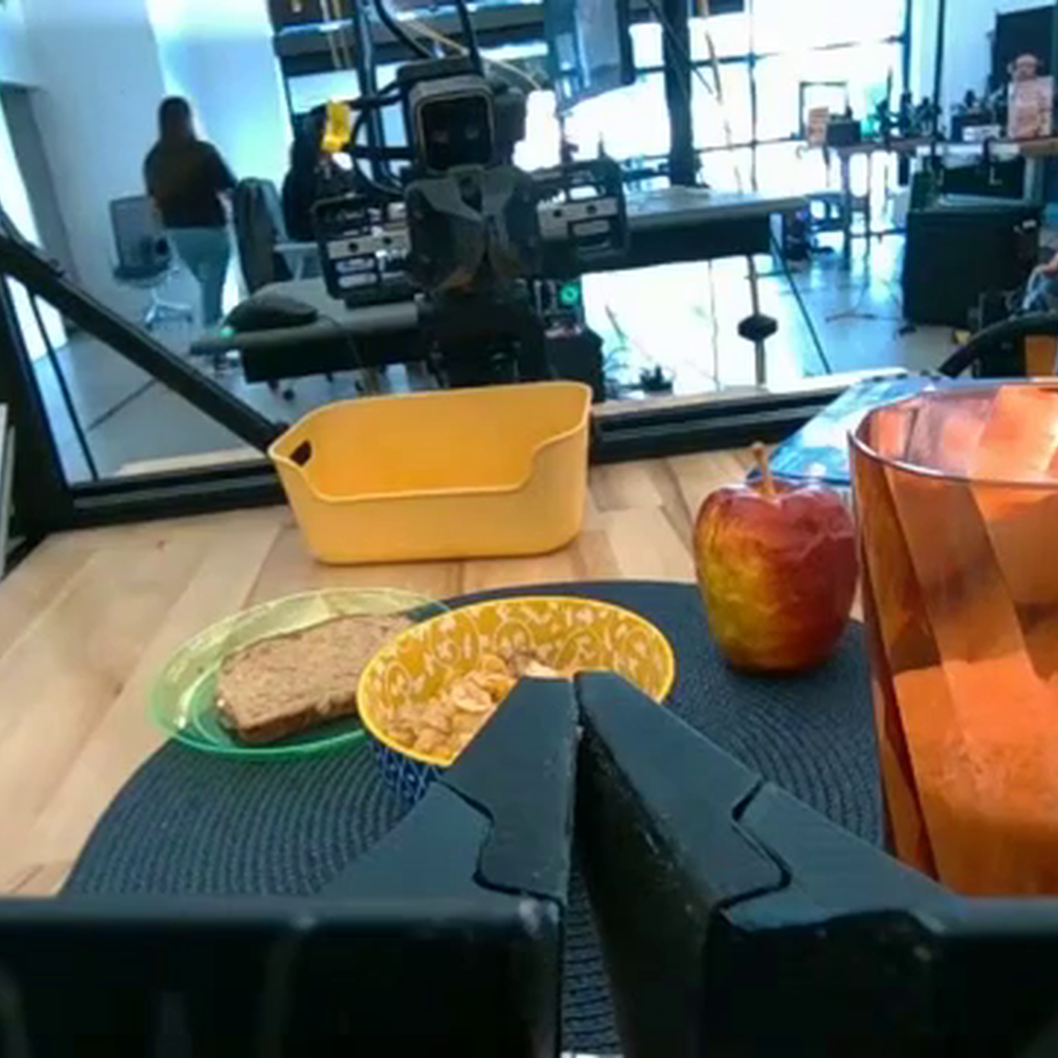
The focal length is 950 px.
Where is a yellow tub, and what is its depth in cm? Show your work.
Position in the image: (401, 504)
Endpoints: (285, 486), (584, 465)
Apparent span = √((584 − 285)² + (486 − 465)²) = 300 px
Physical span ≈ 18.8 cm
Depth = focal length × physical span / apparent span = 950 × 18.8 / 300 = 59.5 cm
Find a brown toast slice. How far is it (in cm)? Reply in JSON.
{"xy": [292, 674], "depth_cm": 46.7}
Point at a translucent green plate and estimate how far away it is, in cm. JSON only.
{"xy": [186, 680], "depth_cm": 49.8}
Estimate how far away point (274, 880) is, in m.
0.35
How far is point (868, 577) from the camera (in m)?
0.26
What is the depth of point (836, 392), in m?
0.80
